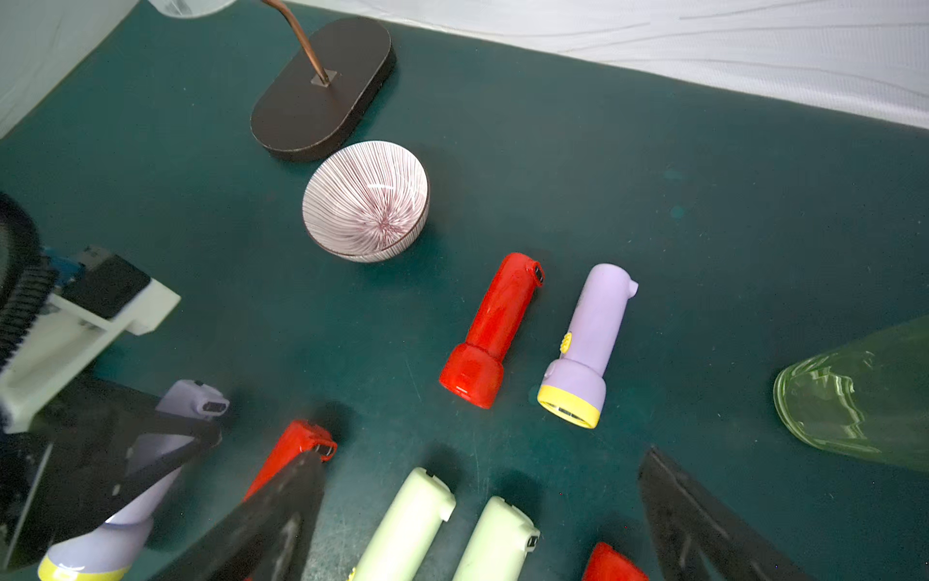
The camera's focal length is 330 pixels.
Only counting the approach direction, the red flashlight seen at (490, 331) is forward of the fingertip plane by 0.155 m.
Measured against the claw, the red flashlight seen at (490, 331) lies right.
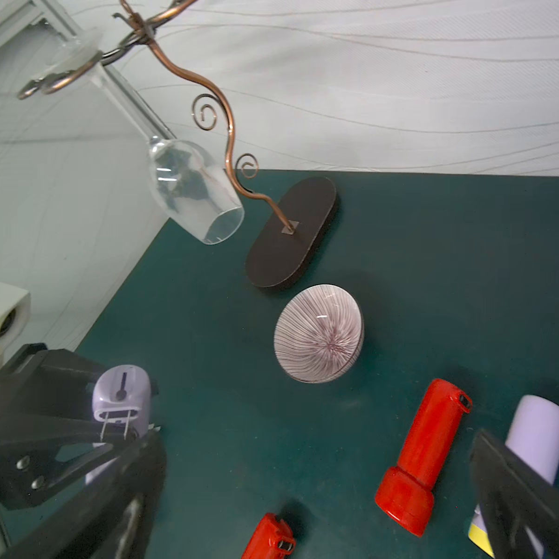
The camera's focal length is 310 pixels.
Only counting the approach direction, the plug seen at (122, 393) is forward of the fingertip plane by 0.100 m.
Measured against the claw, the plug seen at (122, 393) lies left.
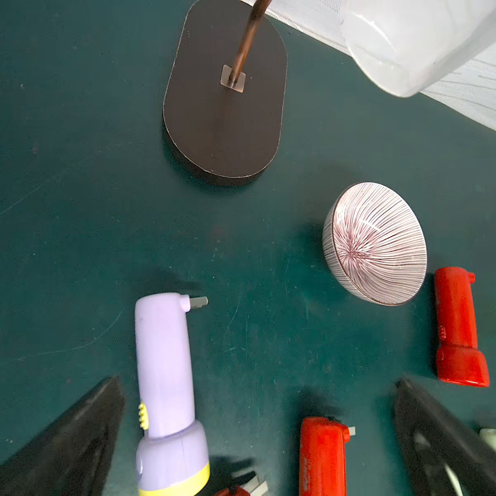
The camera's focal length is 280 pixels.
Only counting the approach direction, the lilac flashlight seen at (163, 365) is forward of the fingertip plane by 0.071 m.
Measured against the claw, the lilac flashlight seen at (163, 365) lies left.
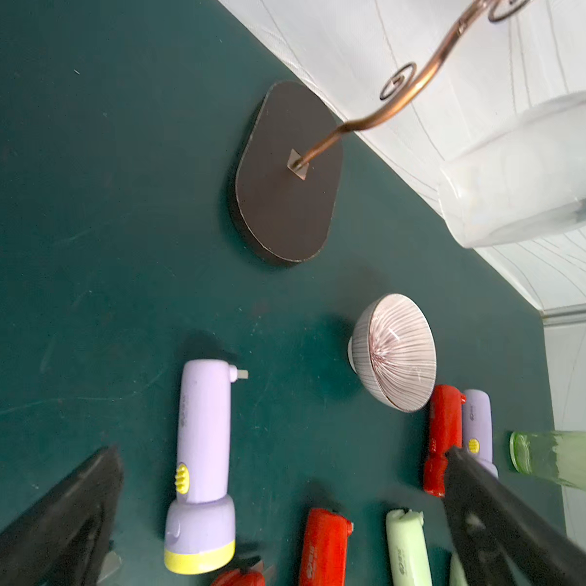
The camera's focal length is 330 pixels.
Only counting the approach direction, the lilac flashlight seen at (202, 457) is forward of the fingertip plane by 0.085 m.
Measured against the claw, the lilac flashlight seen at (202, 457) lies left.
